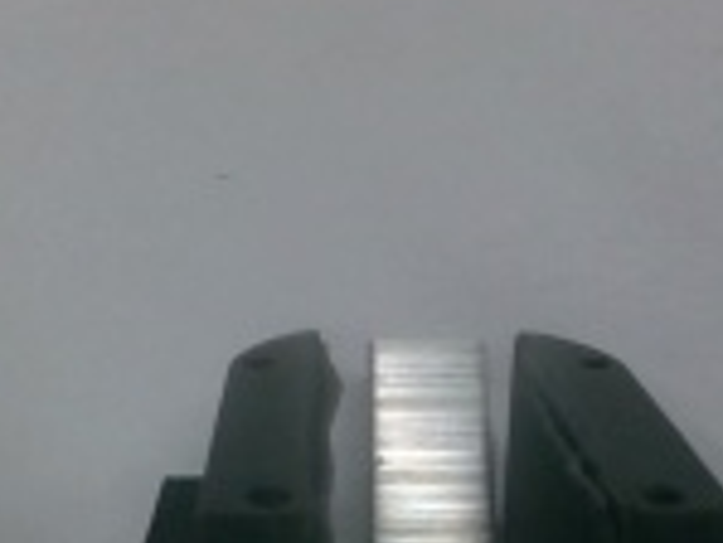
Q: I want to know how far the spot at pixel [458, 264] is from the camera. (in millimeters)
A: Around 130mm.
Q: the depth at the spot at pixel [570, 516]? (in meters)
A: Around 0.077m.
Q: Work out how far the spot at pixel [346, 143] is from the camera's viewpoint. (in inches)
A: Around 5.5in.
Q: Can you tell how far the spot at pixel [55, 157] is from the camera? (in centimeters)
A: Around 13.8cm.
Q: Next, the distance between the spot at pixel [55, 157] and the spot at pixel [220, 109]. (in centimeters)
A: Around 2.3cm.
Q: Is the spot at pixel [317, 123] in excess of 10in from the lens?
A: No.
